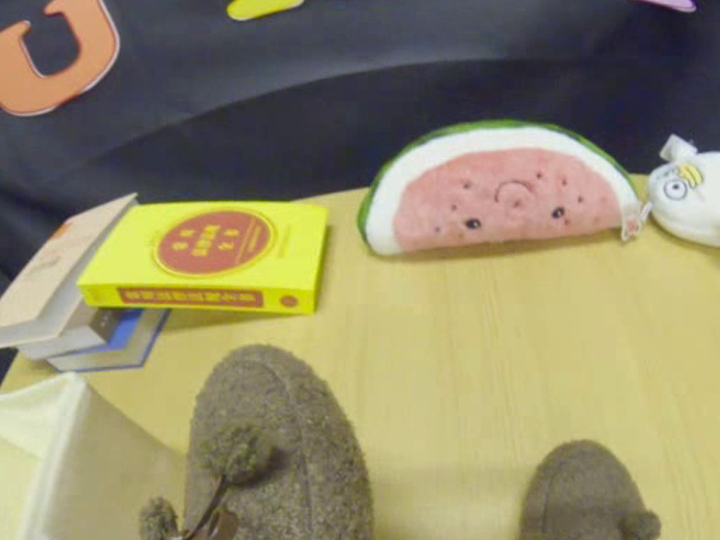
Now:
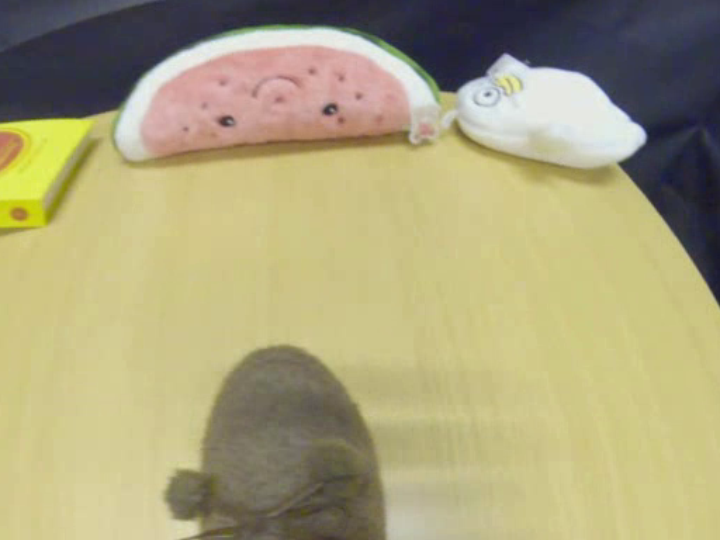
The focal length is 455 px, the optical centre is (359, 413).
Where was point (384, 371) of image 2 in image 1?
[644, 453]
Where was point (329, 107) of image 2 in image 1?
[557, 210]
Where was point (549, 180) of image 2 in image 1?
out of view
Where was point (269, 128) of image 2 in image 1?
[509, 231]
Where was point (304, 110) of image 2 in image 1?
[537, 214]
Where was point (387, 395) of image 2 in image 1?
[642, 472]
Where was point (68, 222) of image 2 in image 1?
[334, 312]
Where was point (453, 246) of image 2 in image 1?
[677, 340]
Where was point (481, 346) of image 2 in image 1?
[708, 428]
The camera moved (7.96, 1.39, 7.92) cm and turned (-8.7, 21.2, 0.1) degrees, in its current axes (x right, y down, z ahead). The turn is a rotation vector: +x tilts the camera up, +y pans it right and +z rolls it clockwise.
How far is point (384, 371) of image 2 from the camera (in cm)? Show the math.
Same point in image 1: (644, 453)
Lens distortion: too large to triangulate
Estimated depth ≈ 27.8 cm
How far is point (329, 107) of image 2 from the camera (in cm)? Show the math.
Same point in image 1: (557, 210)
Lens distortion: too large to triangulate
Estimated depth ≈ 30.6 cm
